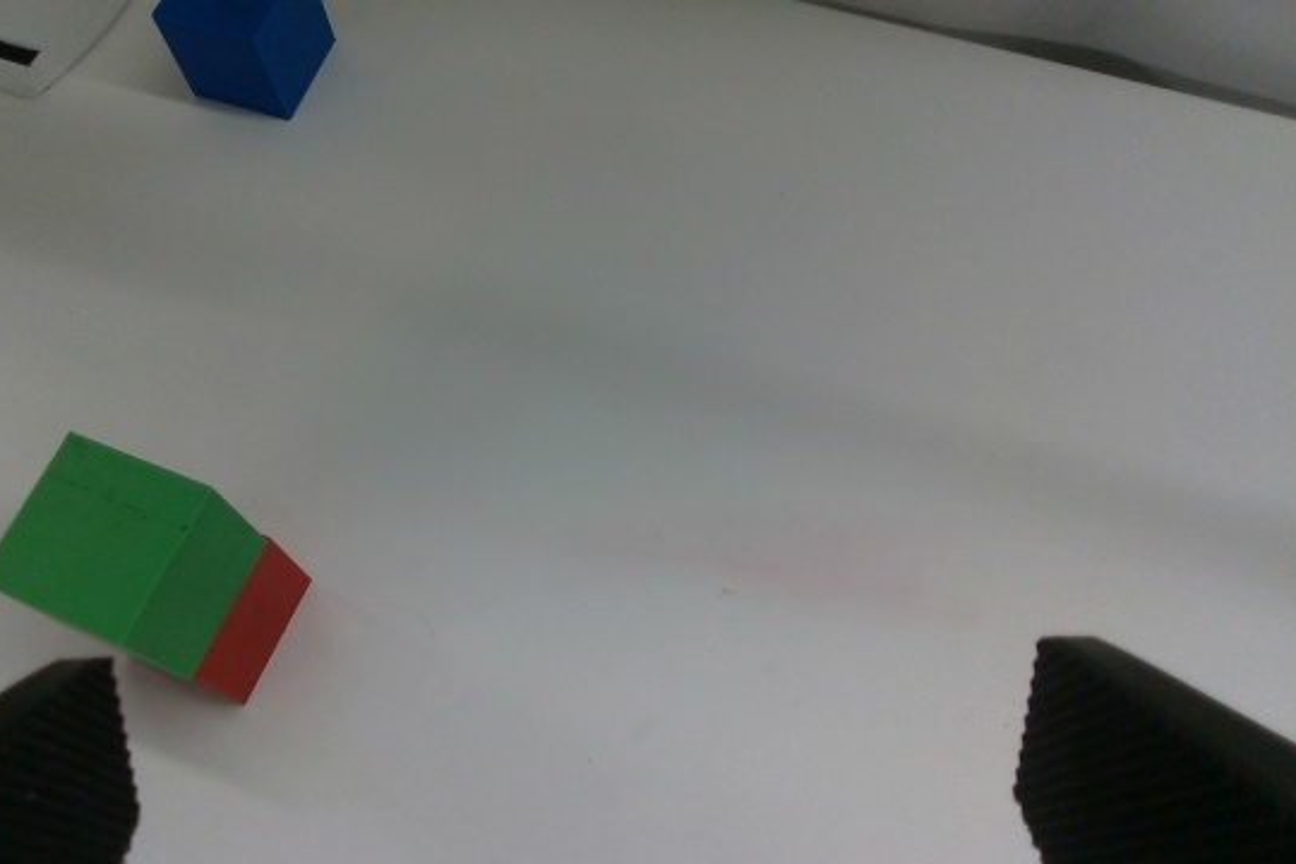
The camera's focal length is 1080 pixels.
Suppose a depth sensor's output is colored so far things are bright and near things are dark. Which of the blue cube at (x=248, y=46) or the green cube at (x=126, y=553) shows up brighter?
the blue cube
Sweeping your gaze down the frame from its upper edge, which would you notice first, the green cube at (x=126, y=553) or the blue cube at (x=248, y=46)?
the blue cube
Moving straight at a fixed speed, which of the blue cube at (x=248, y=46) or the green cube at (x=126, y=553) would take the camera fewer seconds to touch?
the green cube
